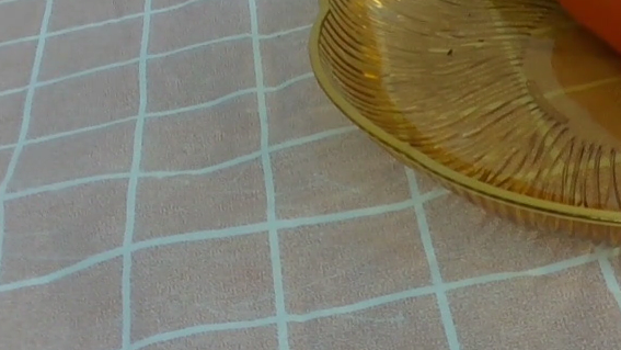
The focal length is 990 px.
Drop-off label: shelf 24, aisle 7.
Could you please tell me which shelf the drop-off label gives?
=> The drop-off label gives shelf 24.
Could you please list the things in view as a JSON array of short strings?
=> ["amber ribbed dish", "checked tablecloth", "partly visible orange-red object"]
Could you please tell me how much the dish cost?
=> I'm sorry, but I can't tell the dish's price from this photo.
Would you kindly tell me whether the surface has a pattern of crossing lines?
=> Yes, the surface has a pattern of crossing lines.
Kindly provide the distance between the spot at pixel 590,2 and the amber plate at 441,83.
=> 0.058 m
What is the true 3D distance from the spot at pixel 130,57 to the spot at pixel 462,221?
=> 0.177 m
